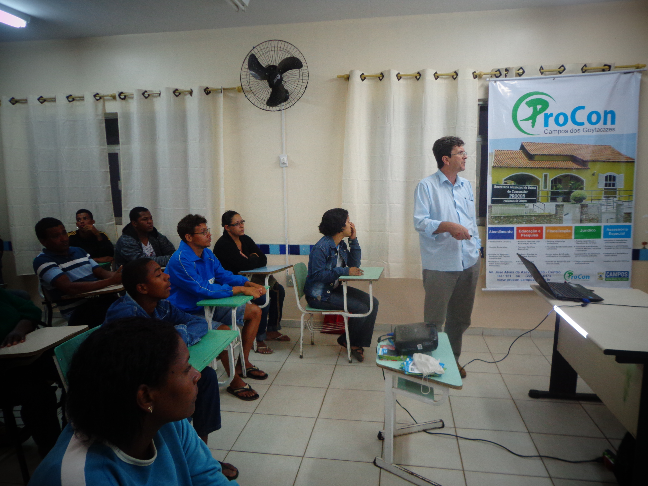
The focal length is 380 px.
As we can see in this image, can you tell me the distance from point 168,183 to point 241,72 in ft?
4.13

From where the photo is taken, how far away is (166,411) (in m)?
0.81

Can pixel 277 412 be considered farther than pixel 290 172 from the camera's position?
No

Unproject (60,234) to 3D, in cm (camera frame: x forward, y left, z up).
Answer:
(259, 179, 6)

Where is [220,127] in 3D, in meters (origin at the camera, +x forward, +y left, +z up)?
(3.61, 0.98, 1.09)

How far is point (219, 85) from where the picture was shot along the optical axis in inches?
145

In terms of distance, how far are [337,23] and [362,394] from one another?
313 cm

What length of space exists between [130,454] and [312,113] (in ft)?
10.7

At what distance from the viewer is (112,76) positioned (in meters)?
3.84

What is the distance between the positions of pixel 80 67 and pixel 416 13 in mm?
3330

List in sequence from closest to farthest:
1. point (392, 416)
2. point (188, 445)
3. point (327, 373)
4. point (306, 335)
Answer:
point (188, 445), point (392, 416), point (327, 373), point (306, 335)

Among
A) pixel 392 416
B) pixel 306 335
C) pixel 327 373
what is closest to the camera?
pixel 392 416

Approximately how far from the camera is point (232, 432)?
2098 mm

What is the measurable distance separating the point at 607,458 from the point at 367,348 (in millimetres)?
1799

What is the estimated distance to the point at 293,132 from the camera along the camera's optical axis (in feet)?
12.0

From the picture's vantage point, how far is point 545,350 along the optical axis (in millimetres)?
3164

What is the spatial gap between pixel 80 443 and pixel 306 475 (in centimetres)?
131

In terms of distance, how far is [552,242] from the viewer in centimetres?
327

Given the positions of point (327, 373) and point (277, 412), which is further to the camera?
point (327, 373)

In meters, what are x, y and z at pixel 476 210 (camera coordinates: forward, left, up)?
(3.44, -1.38, 0.29)

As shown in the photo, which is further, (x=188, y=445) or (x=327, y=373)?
(x=327, y=373)

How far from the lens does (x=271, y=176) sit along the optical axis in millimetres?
3734

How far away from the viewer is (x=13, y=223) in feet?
12.7
